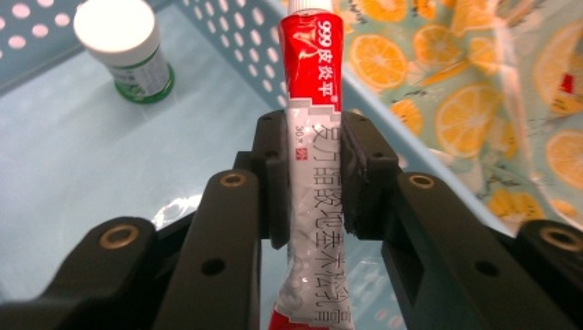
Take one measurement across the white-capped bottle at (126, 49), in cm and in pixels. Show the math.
Actual span ≈ 3.4 cm
Opposite edges: (97, 59), (159, 39)
Span in the image = √((159 − 97)² + (59 − 39)²) = 65 px
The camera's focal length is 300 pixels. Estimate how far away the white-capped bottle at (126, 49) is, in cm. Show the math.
Depth = focal length × actual span ÷ span in the image = 300 × 3.4 ÷ 65 = 15.7 cm
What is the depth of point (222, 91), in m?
0.217
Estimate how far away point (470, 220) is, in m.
0.062
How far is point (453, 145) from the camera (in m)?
0.198
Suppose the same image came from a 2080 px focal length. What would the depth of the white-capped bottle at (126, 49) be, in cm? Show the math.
Depth = focal length × actual span ÷ span in the image = 2080 × 3.4 ÷ 65 = 108.8 cm
